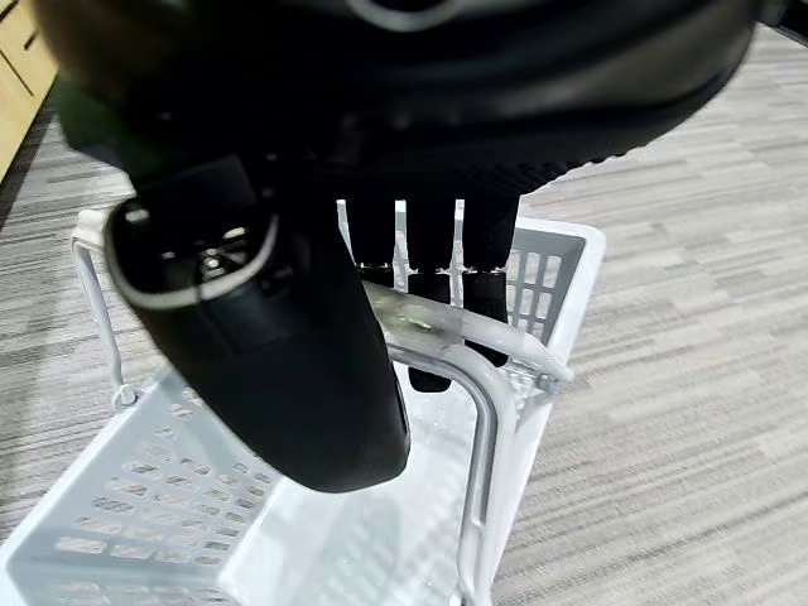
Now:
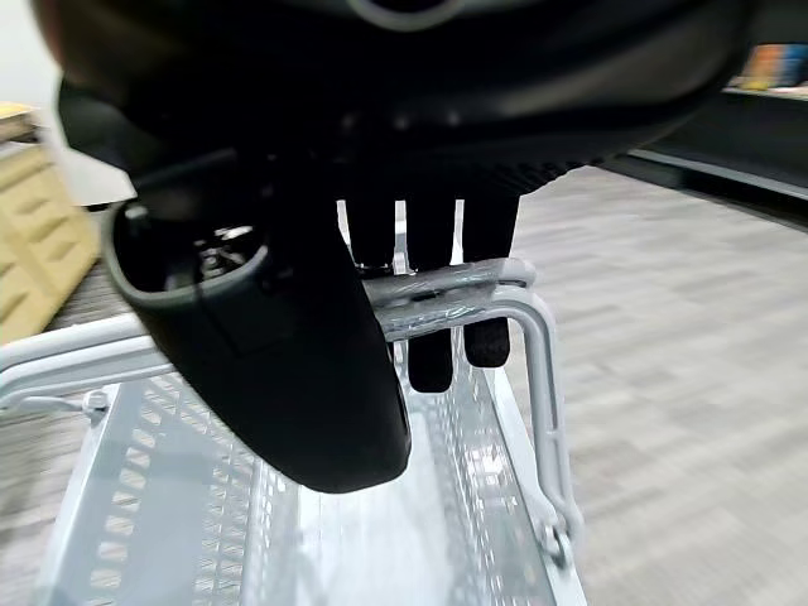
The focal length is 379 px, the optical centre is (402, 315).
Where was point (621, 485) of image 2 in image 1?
[630, 324]
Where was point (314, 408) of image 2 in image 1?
on the gripper
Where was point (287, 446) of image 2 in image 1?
on the gripper
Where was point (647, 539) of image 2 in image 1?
[647, 370]
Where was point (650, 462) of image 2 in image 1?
[661, 305]
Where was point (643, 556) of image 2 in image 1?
[642, 383]
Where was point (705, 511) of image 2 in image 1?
[704, 350]
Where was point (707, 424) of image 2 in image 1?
[721, 274]
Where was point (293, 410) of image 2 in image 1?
on the gripper
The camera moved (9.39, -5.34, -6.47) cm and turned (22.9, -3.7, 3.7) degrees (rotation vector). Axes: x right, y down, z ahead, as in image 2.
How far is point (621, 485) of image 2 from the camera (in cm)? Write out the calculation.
Match in image 1: (630, 324)
Lens distortion: small
With the camera's turn undone = (630, 324) rotated by (-22.9, 3.7, -3.7) degrees = (693, 471)
Disparity in x = 693 − 621 = 72 px
Pixels from centre = 693 − 402 = 291 px
Depth = (focal length × move right − pixels from centre × move ahead) / disparity = (379 × 9.39 − 291 × (-6.47)) / 72 = (3558.81 − (-1882.77)) / 72 = 5441.58 / 72 = 75.6 cm
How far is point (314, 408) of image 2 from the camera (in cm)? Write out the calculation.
Match in image 1: it moves with the camera, so can't triangulate
Estimated depth ≈ 6.5 cm
